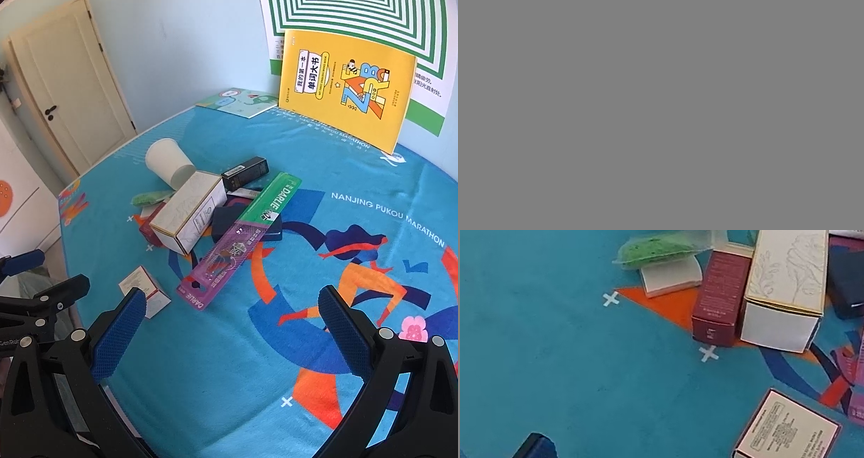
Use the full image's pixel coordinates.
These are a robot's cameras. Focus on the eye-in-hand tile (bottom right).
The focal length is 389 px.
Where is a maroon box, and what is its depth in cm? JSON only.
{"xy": [720, 298], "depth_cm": 24.3}
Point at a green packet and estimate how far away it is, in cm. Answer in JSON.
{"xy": [657, 248], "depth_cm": 26.5}
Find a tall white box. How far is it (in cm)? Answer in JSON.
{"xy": [790, 272], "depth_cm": 23.0}
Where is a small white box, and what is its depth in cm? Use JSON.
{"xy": [785, 445], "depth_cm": 18.5}
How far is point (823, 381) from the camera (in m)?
0.246
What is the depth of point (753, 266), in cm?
23.1
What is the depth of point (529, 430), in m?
0.225
